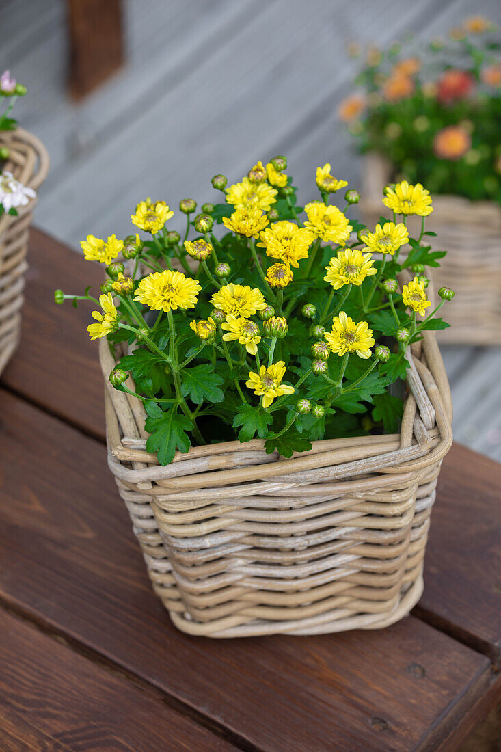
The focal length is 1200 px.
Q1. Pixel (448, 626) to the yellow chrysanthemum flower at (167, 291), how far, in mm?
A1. around 330 millimetres

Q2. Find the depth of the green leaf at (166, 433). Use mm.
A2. around 698 millimetres

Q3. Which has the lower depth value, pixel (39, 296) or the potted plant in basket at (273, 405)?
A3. the potted plant in basket at (273, 405)

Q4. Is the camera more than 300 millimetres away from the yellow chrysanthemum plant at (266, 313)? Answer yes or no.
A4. yes

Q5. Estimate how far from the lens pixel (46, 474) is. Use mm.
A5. around 918 millimetres

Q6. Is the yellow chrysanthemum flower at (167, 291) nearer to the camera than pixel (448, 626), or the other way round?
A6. the yellow chrysanthemum flower at (167, 291)

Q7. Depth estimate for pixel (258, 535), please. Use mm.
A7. around 750 millimetres

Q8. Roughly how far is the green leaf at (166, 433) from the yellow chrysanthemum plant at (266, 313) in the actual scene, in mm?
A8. around 90 millimetres

